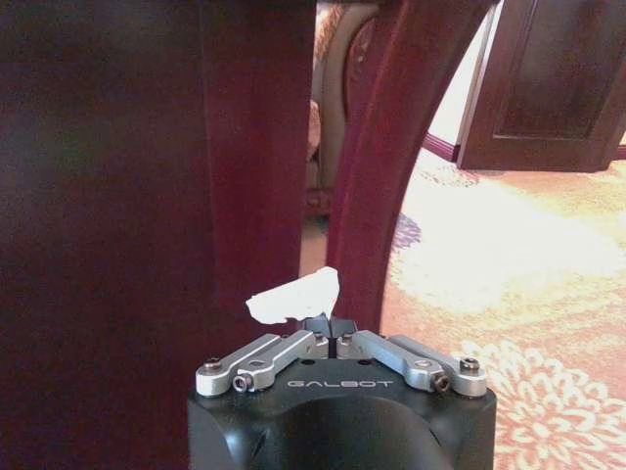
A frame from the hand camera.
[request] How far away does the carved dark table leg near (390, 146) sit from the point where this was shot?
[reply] Approximately 35.2 cm
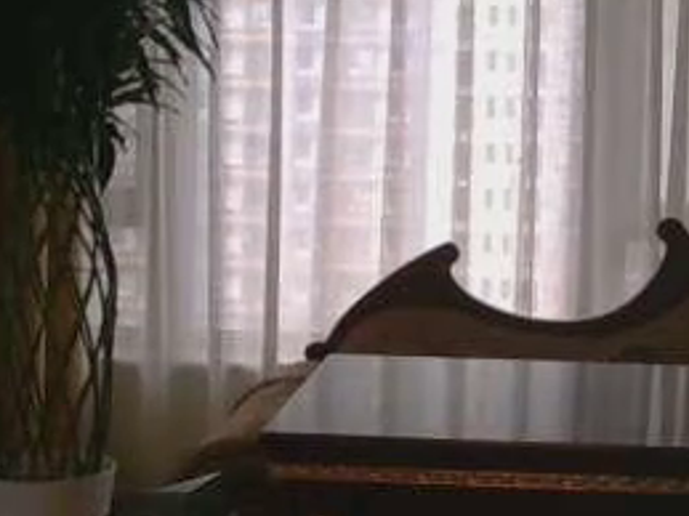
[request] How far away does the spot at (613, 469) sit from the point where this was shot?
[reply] Approximately 90.9 cm
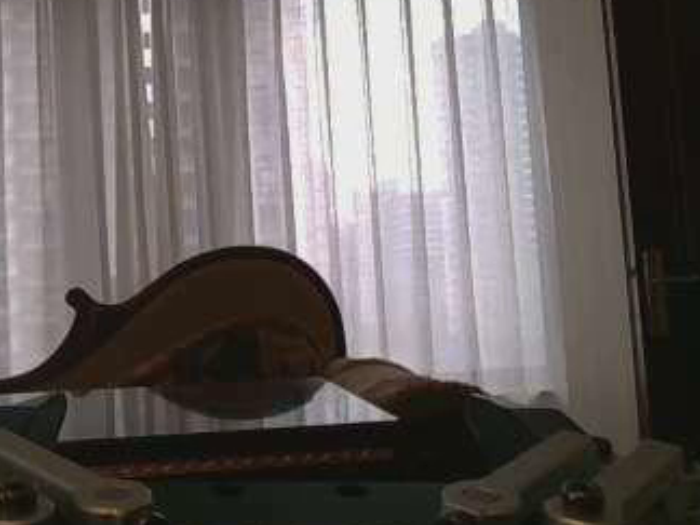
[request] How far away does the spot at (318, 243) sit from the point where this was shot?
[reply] Approximately 323.6 cm
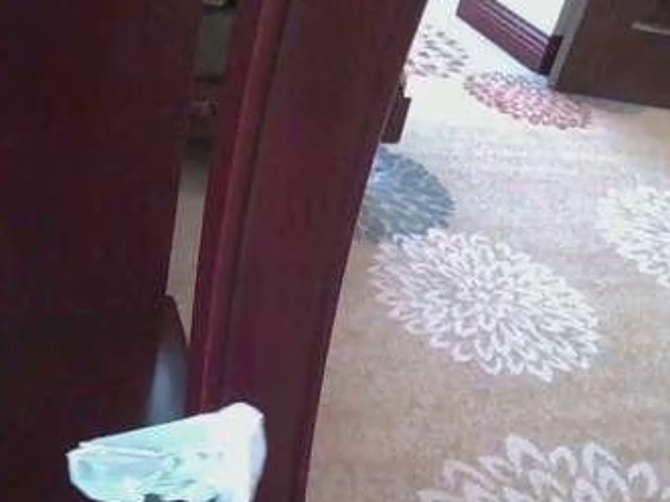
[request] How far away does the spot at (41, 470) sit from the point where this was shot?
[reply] Approximately 60.5 cm
